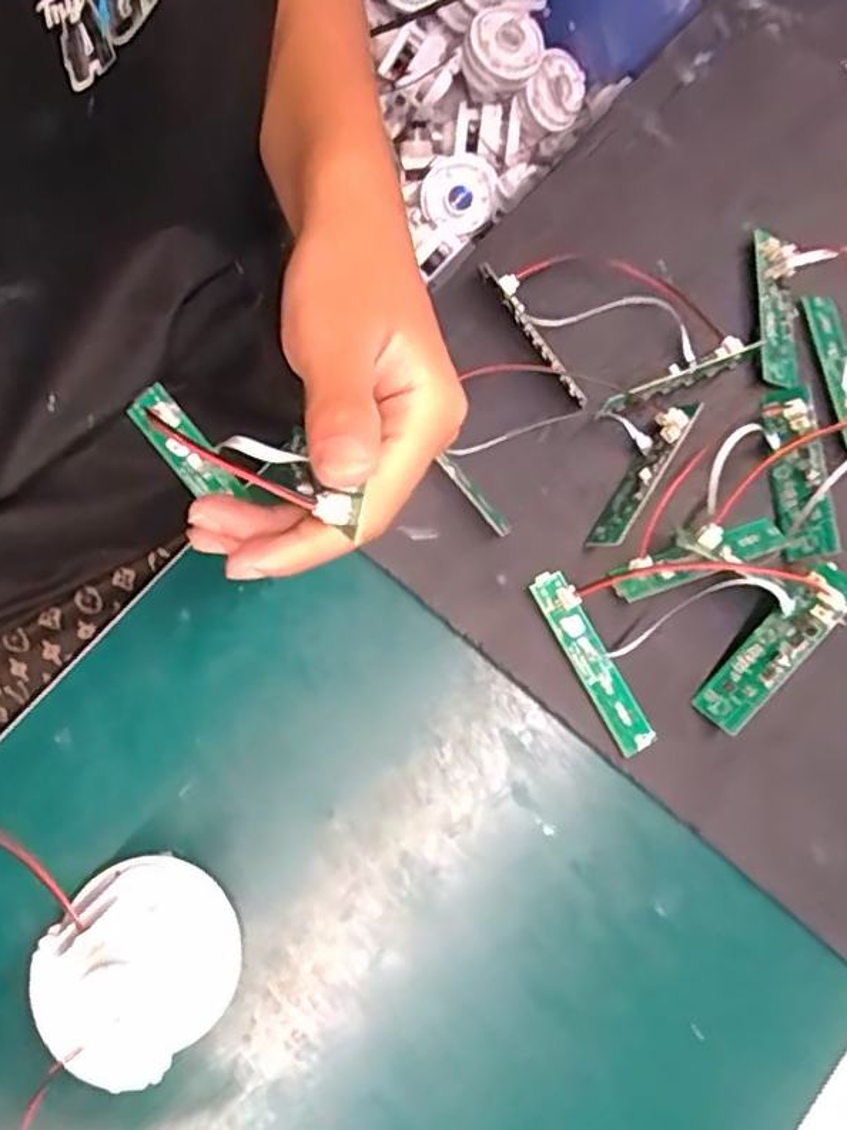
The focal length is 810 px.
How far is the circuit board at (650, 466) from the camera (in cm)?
36.9
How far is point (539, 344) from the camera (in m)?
0.380
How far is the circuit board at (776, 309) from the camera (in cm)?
39.5
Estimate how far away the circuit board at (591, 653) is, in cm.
35.4
